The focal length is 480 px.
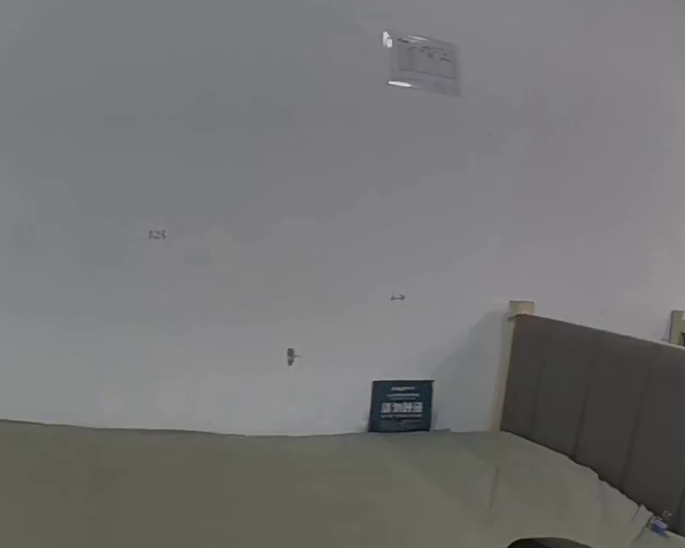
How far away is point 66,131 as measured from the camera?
3.236ft

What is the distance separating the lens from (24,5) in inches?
36.79

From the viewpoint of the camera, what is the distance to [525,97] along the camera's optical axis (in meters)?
1.332

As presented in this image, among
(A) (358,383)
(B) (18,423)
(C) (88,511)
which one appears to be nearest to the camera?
(C) (88,511)

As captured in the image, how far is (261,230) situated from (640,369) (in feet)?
2.846

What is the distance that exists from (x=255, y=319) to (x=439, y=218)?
54.6 cm

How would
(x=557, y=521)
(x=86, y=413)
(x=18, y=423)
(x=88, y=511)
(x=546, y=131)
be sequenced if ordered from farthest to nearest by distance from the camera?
(x=546, y=131)
(x=86, y=413)
(x=18, y=423)
(x=557, y=521)
(x=88, y=511)

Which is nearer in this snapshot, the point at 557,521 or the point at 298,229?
the point at 557,521

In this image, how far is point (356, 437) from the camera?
3.731 ft

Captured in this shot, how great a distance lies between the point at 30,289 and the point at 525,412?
1.248 m

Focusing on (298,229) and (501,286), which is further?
(501,286)

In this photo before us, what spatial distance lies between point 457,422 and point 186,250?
0.860 metres

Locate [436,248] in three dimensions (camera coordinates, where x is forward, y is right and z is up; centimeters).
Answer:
(125.4, 24.8, 6.8)

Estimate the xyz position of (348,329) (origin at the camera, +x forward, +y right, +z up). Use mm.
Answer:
(1193, 17, -136)

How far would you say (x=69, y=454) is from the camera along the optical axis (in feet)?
2.598

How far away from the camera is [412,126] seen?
4.037ft

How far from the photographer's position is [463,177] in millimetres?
1274

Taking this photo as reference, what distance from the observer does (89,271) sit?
3.321 ft

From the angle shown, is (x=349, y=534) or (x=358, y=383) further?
(x=358, y=383)

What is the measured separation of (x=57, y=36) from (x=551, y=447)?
5.044ft

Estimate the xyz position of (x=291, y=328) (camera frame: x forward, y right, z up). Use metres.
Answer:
(1.152, -0.122, -0.131)

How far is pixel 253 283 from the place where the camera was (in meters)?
1.124

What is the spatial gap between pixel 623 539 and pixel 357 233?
87.9 centimetres
